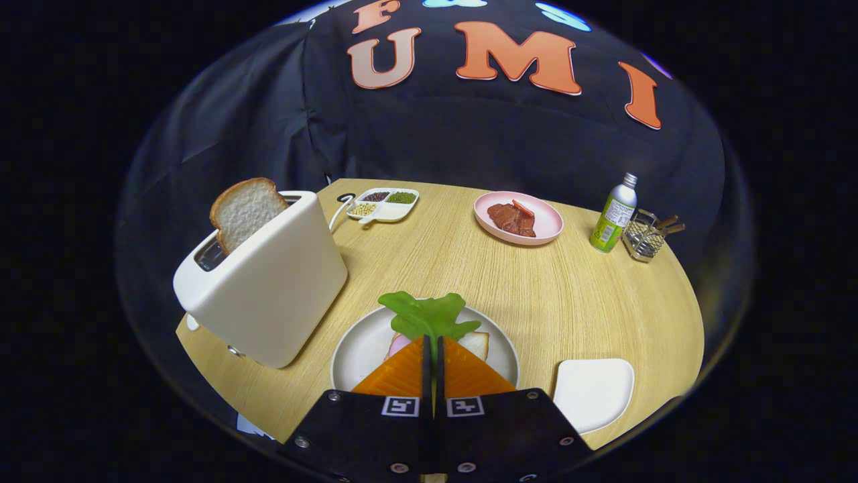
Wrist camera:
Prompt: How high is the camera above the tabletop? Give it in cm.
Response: 26.5 cm

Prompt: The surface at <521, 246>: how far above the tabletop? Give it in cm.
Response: 0.0 cm

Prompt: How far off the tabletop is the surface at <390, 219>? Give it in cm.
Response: 1.6 cm

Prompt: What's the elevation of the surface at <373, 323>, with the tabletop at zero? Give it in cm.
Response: 1.9 cm

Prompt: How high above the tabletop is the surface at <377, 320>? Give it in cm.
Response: 2.0 cm

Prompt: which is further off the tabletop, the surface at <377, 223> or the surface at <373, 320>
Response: the surface at <373, 320>

